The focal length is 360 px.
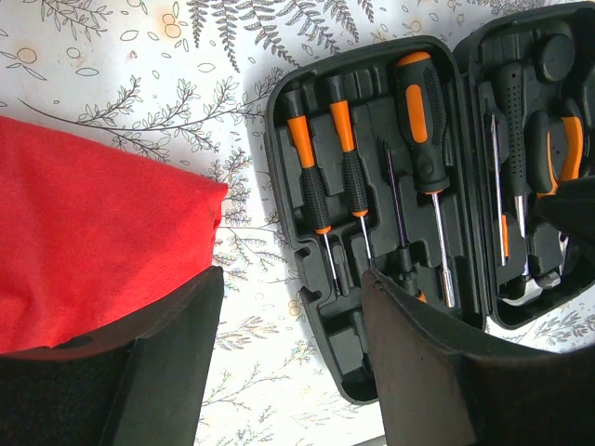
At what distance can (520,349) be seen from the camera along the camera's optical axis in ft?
0.23

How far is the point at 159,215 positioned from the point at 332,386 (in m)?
0.20

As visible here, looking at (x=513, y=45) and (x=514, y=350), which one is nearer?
(x=514, y=350)

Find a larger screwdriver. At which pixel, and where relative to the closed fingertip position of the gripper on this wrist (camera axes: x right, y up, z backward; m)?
(419, 111), offset (0.085, 0.098, -0.094)

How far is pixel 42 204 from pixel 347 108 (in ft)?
0.61

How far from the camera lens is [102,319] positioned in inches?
7.76

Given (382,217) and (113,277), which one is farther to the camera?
(382,217)

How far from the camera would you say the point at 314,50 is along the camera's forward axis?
24.2 cm

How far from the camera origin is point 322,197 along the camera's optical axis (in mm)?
240

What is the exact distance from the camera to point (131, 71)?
0.21 meters

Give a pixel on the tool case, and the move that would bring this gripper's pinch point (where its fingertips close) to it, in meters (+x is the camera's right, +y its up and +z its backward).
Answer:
[316,316], offset (0.016, -0.043, -0.105)

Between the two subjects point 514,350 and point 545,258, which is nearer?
point 514,350

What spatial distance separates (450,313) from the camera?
30.6 centimetres

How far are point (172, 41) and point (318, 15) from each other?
97mm

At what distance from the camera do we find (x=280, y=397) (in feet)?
0.96

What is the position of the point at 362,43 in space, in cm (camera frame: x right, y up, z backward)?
(4.4, 13.0, -25.2)

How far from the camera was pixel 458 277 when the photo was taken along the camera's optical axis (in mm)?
301

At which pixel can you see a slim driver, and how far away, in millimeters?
[395, 210], 263 millimeters

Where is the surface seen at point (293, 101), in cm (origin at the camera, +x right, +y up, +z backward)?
(-0.4, 7.8, -22.1)

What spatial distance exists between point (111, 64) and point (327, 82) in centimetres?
12.8
